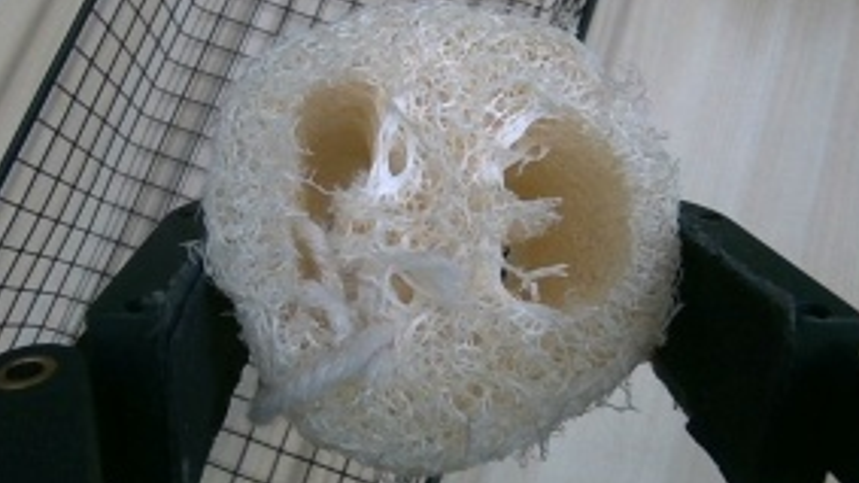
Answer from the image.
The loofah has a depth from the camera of eighty millimetres.
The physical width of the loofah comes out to fifty-nine millimetres.
